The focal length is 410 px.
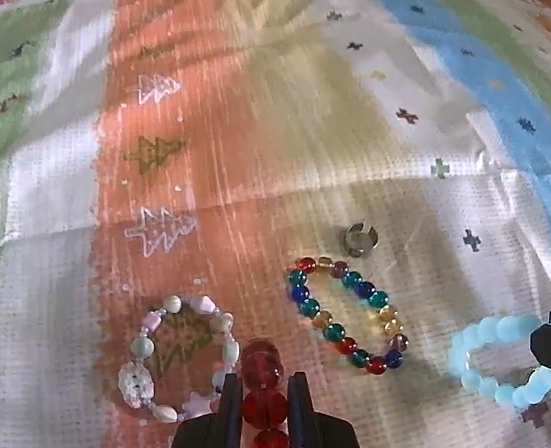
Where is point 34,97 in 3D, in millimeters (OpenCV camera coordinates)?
(-206, -119, 301)

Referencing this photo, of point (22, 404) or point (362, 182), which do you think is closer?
point (22, 404)

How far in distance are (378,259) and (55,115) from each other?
26.2 centimetres

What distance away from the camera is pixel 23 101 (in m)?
0.298

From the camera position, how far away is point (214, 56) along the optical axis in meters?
0.338

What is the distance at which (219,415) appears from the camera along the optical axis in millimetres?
92

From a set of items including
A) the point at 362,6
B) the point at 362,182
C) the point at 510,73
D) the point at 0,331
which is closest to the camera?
the point at 0,331

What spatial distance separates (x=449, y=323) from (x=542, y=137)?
238 millimetres

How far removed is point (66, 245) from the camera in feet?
0.722

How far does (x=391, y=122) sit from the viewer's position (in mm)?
296

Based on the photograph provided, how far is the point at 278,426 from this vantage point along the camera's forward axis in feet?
0.366

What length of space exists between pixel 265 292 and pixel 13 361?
142 millimetres

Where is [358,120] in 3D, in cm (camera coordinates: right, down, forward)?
(6.1, -7.8, 29.5)

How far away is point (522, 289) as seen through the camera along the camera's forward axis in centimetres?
22.7

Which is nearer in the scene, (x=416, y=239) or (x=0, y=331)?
(x=0, y=331)

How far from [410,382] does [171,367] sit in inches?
4.77

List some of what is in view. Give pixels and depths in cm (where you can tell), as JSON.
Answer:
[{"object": "small metal ring", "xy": [359, 239]}, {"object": "multicoloured bead bracelet", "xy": [346, 325]}, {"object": "red bead bracelet", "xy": [265, 394]}, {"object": "striped cloth", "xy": [43, 221], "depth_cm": 22.8}]

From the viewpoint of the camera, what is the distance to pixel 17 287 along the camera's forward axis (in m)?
0.200
